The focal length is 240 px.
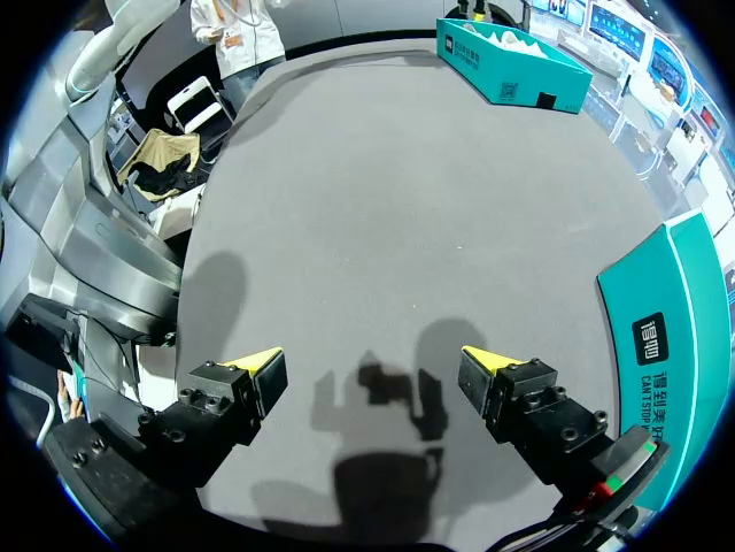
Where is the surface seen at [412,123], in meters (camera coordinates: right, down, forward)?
(0.072, -0.251, 0.379)

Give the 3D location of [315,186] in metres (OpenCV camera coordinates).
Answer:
(-0.085, -0.115, 0.343)

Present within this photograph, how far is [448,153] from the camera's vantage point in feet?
1.11

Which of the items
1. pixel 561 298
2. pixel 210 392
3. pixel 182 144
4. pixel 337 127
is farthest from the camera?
pixel 182 144

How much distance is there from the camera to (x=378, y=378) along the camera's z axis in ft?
0.74

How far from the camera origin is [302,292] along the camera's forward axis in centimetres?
27.6

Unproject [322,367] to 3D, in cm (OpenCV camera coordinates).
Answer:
(-5.3, 10.9, 23.8)

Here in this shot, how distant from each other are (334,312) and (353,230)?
0.10 m

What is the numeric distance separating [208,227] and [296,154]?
200mm

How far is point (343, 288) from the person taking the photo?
0.892 ft

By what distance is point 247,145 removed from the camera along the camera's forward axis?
0.43 meters

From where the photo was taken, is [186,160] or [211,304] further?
[186,160]

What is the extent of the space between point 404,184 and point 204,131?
6.341 ft

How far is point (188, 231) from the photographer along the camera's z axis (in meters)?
0.67

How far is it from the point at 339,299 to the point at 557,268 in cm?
27.3

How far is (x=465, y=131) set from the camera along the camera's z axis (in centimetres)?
35.7

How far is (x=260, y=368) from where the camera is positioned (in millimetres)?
83

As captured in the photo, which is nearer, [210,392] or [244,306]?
[210,392]

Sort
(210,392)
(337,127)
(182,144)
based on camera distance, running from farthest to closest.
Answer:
(182,144) → (337,127) → (210,392)

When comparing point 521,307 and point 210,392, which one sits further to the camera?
point 521,307

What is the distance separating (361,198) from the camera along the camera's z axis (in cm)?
32.1

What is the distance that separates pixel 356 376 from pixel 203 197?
433 millimetres

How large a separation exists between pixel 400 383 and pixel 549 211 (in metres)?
0.30
